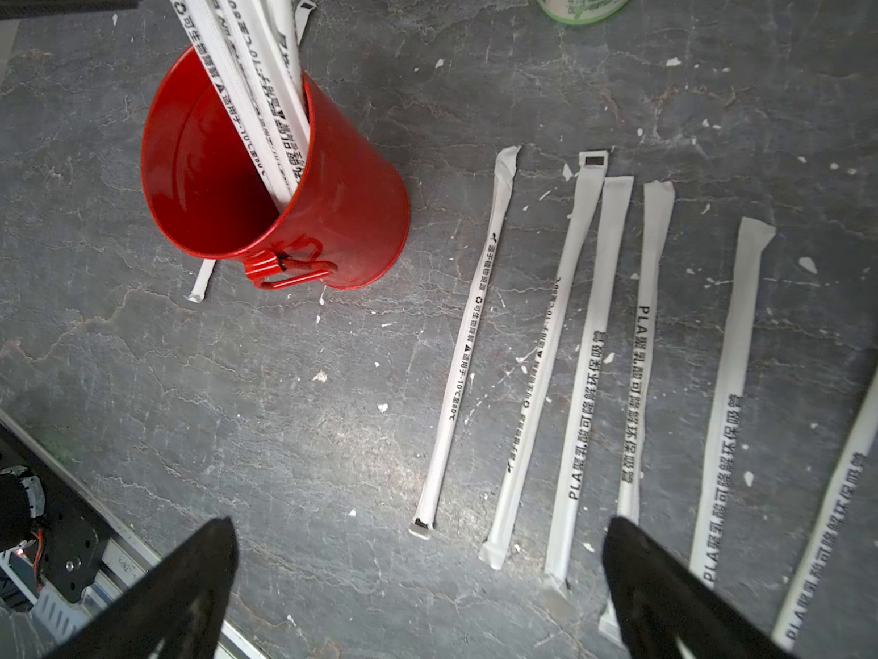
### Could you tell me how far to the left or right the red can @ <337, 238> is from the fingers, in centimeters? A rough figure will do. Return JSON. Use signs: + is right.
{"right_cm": -5}

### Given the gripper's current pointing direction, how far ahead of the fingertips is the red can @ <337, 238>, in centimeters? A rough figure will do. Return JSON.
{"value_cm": 12}

